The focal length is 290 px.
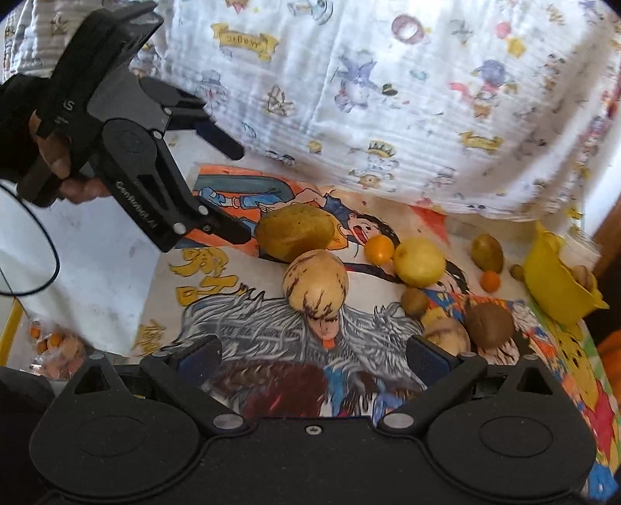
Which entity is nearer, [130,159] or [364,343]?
[130,159]

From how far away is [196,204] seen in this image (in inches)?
6.20

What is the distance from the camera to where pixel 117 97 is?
0.125 m

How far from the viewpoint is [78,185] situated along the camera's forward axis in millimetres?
142

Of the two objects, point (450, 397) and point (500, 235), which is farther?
point (500, 235)

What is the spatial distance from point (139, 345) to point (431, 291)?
29.6 centimetres

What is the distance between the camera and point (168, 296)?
183mm

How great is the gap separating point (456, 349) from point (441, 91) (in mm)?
273

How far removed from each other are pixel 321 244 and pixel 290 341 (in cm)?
8.9

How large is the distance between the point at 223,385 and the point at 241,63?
29.0 cm

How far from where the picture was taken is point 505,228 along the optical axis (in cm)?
46.5

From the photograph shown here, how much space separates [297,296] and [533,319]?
0.389 metres

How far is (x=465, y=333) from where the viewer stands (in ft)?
0.741

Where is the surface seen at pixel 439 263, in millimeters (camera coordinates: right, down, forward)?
(132, -3, 287)

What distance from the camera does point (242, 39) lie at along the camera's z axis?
22.0cm

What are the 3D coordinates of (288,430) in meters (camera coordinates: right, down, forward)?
(-0.005, 0.034, 0.054)

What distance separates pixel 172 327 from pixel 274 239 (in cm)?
11.4

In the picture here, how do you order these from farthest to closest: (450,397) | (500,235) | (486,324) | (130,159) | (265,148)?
(500,235)
(265,148)
(486,324)
(130,159)
(450,397)

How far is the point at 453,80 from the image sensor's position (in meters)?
0.254

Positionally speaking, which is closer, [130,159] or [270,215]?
[130,159]

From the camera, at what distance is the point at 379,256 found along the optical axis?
303 millimetres

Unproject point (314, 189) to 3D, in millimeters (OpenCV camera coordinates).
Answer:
(3, -102, 381)

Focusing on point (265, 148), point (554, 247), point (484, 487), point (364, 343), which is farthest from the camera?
point (554, 247)
